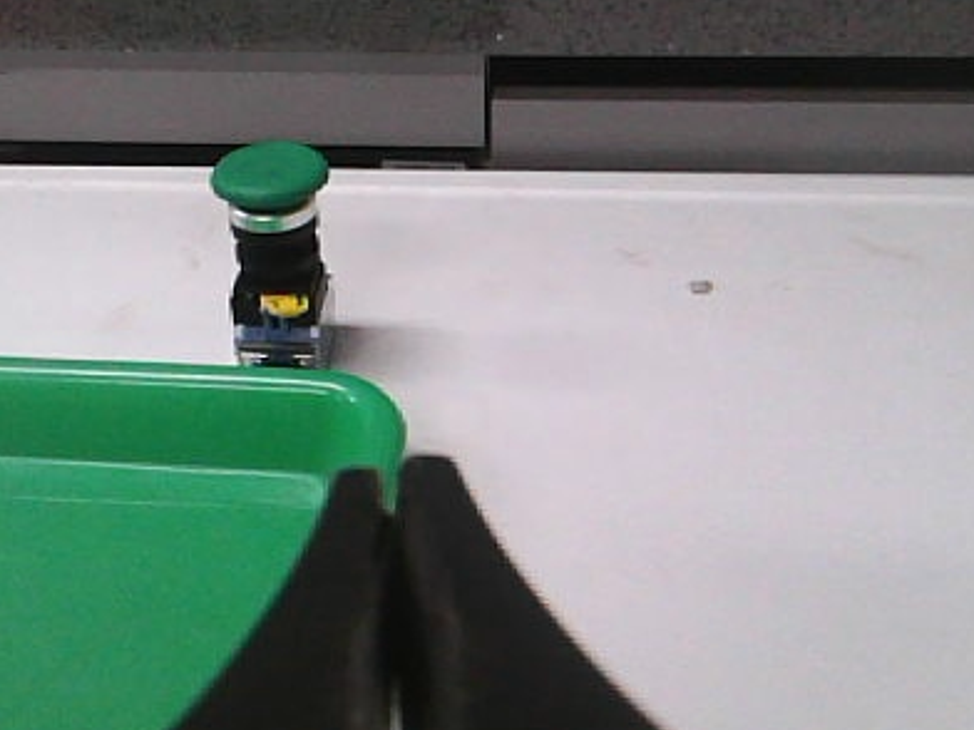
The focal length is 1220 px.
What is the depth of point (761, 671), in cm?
31.1
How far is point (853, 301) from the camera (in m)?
0.450
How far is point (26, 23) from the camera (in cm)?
53.5
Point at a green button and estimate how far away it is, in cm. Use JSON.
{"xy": [267, 177], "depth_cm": 39.1}
